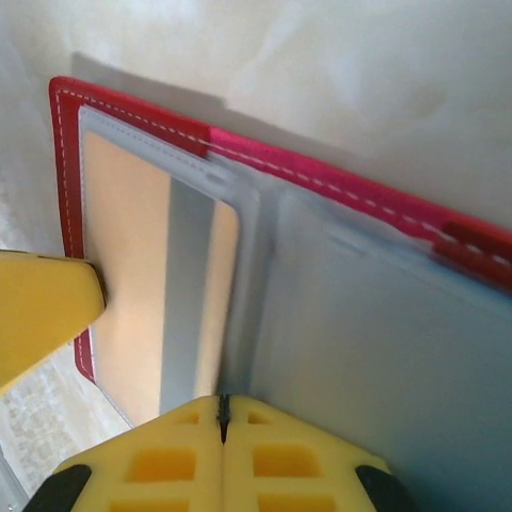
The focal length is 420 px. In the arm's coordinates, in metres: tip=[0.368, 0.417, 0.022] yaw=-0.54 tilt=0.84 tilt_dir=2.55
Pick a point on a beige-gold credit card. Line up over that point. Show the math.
Beige-gold credit card: pixel (122, 245)
Where the gripper would land: (250, 402)
Gap right in the image: about -0.045 m
Gap up in the image: about 0.028 m
Image right, in the arm's axes = (cos(yaw), sin(yaw)) = (cos(-0.54), sin(-0.54)) = (0.858, -0.514)
Image up, in the arm's axes = (-sin(yaw), cos(yaw)) = (0.514, 0.858)
Move = gap right * image right + gap up * image up = -0.045 * (0.858, -0.514) + 0.028 * (0.514, 0.858) = (-0.024, 0.047) m
New position = tip + move = (0.368, 0.417) + (-0.024, 0.047) = (0.344, 0.464) m
Distance to move = sqrt((-0.024)^2 + 0.047^2) = 0.053 m
Lined up already (within 0.02 m)? 0.053 >= 0.02, so no
